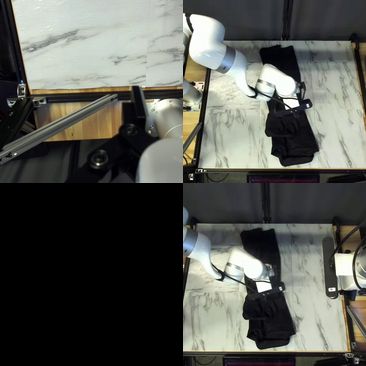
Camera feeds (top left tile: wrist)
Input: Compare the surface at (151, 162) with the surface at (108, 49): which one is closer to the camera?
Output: surface at (151, 162)
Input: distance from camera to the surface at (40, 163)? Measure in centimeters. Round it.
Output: 100
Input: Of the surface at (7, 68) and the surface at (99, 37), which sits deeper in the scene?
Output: surface at (7, 68)
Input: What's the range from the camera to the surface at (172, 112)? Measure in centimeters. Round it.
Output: 49
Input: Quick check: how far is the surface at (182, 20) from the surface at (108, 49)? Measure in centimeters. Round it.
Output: 19
